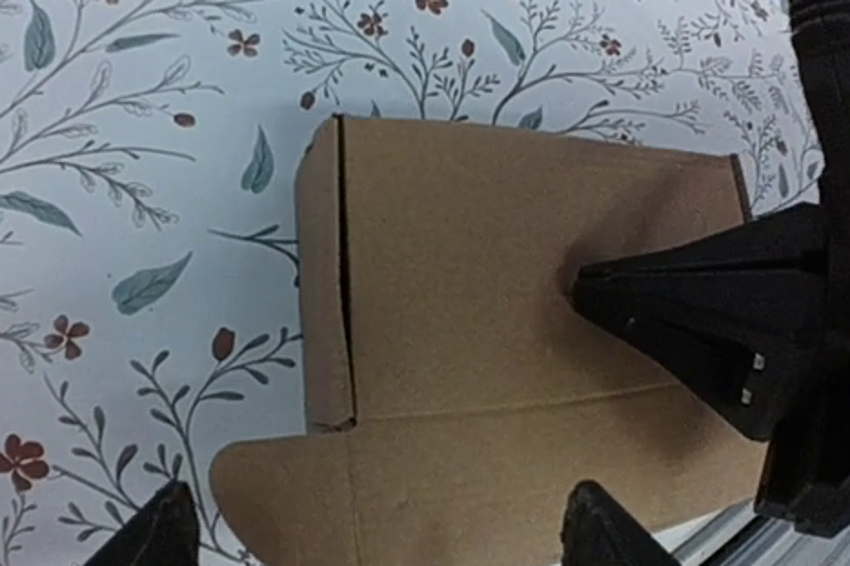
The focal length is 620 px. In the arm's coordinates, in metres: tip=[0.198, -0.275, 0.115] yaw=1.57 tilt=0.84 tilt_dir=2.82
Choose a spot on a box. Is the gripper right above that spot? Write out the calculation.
Box: pixel (465, 397)
Spot straight below the gripper: (299, 480)
Gap right in the picture ≈ 0.046 m
Gap up in the picture ≈ 0.022 m
Picture right, in the arm's axes = (cos(yaw), sin(yaw)) = (cos(1.57), sin(1.57)) = (0.001, 1.000)
Picture up, in the arm's axes = (-sin(yaw), cos(yaw)) = (-1.000, 0.001)
Move = gap right × picture right + gap up × picture up = 0.046 × (0.001, 1.000) + 0.022 × (-1.000, 0.001) = (-0.022, 0.046) m
Goal = tip + move = (0.198, -0.275) + (-0.022, 0.046) = (0.176, -0.229) m
Length of the move = √((-0.022)² + 0.046²) = 0.051 m
Lined up (within 0.02 m)? 0.051 ≥ 0.02, so no
